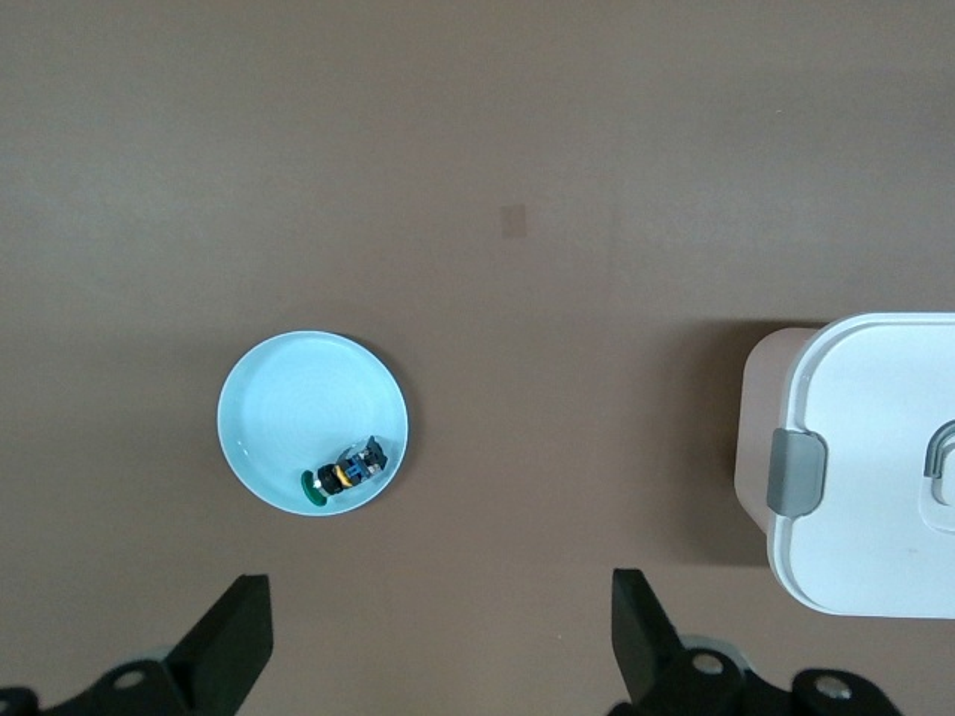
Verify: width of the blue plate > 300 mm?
No
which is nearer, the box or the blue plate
The box
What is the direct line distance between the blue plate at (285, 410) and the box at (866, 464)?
Approximately 497 mm
